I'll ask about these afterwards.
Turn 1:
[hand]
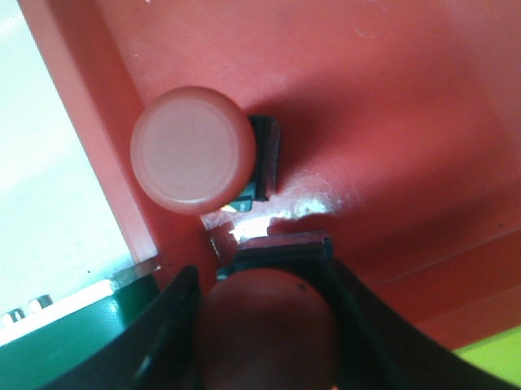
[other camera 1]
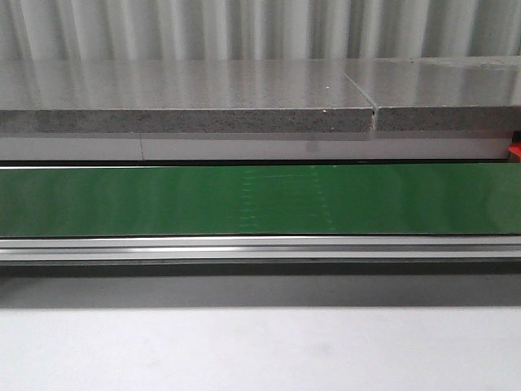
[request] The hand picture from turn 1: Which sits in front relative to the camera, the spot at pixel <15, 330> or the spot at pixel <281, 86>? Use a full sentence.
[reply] Looking at the spot at pixel <15, 330> and the spot at pixel <281, 86>, what sits nearer the lens is the spot at pixel <15, 330>.
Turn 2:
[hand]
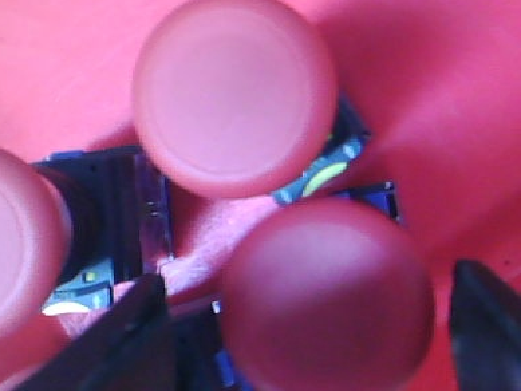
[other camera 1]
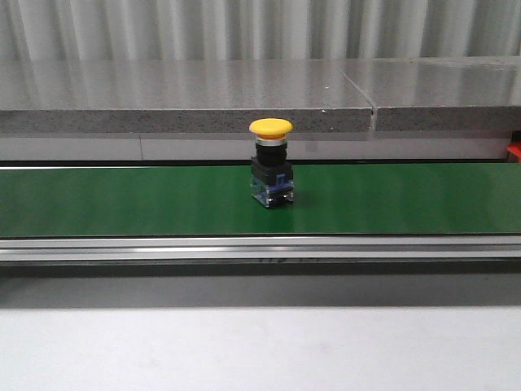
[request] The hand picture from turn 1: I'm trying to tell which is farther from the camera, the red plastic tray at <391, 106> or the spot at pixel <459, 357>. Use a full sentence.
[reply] Of the pair the red plastic tray at <391, 106> and the spot at pixel <459, 357>, the one farther out is the red plastic tray at <391, 106>.
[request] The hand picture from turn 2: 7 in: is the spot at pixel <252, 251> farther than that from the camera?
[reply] No.
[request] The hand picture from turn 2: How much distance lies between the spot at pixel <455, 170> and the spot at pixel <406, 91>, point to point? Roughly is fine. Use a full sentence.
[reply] Taking depth into account, the spot at pixel <455, 170> and the spot at pixel <406, 91> are 1 in apart.
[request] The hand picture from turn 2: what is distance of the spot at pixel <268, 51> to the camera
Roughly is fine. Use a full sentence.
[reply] The image puts the spot at pixel <268, 51> at a depth of 5 in.
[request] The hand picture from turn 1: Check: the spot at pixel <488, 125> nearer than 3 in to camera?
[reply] No.
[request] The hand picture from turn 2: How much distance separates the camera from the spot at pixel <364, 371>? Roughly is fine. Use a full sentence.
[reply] From the lens, the spot at pixel <364, 371> is about 4 in away.
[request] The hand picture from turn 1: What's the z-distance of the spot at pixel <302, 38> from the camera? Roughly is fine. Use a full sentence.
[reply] The spot at pixel <302, 38> appears at a camera distance of 7 in.
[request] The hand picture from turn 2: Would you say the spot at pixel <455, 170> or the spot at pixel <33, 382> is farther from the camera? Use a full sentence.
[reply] Between the spot at pixel <455, 170> and the spot at pixel <33, 382>, the greater distance from the camera belongs to the spot at pixel <455, 170>.
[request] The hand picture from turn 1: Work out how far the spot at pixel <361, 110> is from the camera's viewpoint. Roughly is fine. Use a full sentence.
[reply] The image puts the spot at pixel <361, 110> at a depth of 7 in.
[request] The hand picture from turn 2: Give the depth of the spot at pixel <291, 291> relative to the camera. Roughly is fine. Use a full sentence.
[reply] The estimated depth of the spot at pixel <291, 291> from the camera is 5 in.
